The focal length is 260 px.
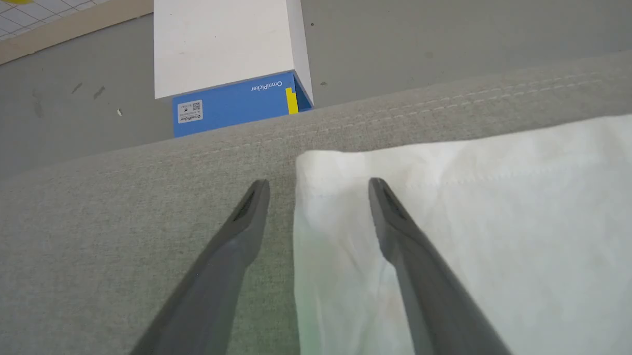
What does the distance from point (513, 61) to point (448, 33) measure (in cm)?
12.4

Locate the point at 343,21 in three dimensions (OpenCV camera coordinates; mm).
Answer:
(55, -316, 505)

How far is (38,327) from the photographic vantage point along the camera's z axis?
0.122 metres

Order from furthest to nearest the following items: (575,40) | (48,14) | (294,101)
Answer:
(48,14) > (575,40) > (294,101)

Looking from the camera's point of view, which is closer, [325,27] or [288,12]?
[288,12]

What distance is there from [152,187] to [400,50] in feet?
1.631

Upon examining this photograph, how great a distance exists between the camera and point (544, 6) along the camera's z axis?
444 mm

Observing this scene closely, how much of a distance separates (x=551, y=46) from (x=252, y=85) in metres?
0.530

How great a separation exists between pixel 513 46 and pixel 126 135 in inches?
32.00

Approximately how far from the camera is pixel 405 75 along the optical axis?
477mm

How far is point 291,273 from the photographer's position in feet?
0.343

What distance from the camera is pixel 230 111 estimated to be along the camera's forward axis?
1.204 ft

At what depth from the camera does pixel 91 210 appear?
0.442 feet

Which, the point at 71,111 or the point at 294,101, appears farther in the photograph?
the point at 71,111

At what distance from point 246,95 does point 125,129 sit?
1.282 ft

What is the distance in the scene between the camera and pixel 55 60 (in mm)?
616

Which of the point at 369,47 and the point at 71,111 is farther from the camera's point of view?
the point at 71,111

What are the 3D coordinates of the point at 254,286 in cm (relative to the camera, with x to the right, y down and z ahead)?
(-2.6, 4.5, 10.6)

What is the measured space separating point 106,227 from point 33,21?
2.535 feet

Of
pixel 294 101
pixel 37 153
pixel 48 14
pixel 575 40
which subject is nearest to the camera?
pixel 294 101

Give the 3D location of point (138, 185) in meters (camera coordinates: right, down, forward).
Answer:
(-0.097, 0.004, 0.135)

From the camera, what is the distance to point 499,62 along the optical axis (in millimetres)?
450

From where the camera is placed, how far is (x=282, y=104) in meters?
0.356
